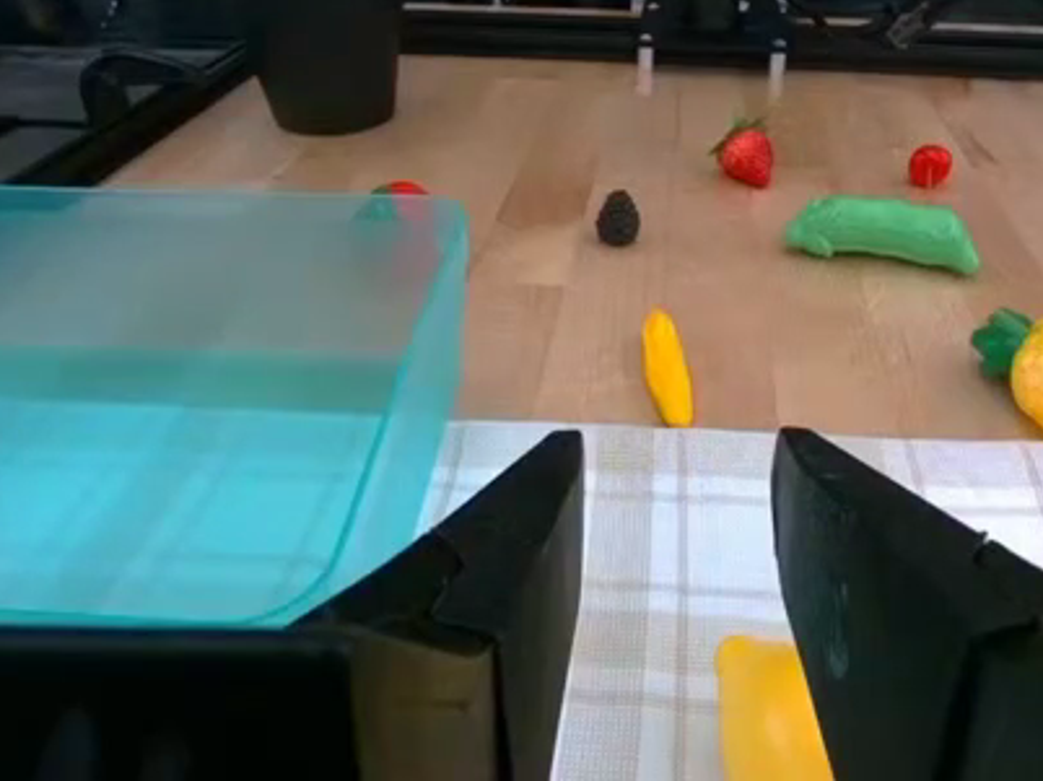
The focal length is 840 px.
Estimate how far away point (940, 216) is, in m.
0.411
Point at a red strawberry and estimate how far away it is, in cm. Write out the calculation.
Position in the image: (740, 149)
Endpoints: (732, 127), (762, 188)
Size in the image = sqrt((762 - 732)**2 + (188 - 127)**2) = 68 px
Real size ~ 4.0 cm
Distance = focal length * real size / size in the image = 840 * 4.0 / 68 = 49.4 cm
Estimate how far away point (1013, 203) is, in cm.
49.2
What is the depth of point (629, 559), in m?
0.257
